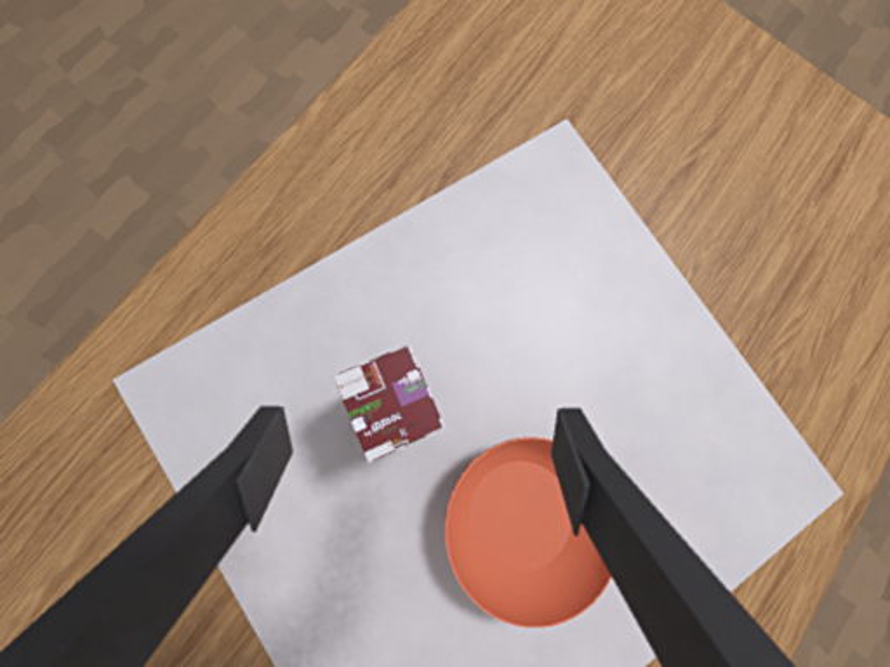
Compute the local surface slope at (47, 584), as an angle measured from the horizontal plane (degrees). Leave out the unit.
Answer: 0
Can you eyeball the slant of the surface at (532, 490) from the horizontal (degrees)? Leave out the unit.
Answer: 0
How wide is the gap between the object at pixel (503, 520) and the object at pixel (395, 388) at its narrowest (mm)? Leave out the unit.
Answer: 41
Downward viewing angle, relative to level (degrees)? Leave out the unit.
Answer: 79
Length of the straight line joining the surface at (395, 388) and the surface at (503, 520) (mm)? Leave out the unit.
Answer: 185
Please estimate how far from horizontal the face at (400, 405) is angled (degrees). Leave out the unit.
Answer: 0
